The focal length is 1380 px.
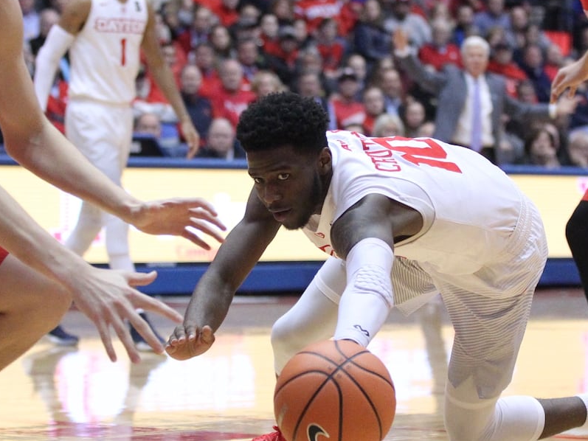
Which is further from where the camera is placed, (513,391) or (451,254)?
(513,391)

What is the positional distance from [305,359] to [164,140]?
9.09 m

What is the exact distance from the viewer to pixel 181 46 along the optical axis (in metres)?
13.5

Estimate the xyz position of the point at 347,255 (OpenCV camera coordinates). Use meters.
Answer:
(0.13, 0.09, 3.45)

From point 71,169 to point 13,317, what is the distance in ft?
1.38

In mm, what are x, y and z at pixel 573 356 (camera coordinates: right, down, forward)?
(1517, 738, 7502)

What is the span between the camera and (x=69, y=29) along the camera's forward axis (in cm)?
821

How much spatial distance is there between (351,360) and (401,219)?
0.50 metres

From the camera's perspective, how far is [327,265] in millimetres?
4496

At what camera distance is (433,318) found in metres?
10.2

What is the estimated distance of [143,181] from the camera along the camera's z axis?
10586 millimetres

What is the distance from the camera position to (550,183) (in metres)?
12.6

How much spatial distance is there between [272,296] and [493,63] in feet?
14.6

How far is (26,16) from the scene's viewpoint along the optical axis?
1233cm

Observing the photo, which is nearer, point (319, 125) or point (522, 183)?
point (319, 125)

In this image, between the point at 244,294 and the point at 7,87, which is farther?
the point at 244,294

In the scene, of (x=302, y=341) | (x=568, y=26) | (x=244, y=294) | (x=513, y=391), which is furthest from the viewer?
(x=568, y=26)

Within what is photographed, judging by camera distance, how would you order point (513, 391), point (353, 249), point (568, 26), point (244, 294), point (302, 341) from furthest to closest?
point (568, 26), point (244, 294), point (513, 391), point (302, 341), point (353, 249)

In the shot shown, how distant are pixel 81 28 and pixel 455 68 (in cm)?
482

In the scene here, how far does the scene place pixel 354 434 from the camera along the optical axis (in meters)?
3.26

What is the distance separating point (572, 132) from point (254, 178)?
11.0 meters

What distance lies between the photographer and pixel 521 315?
415 cm

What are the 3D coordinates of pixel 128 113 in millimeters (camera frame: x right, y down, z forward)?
(-991, -641, 8234)
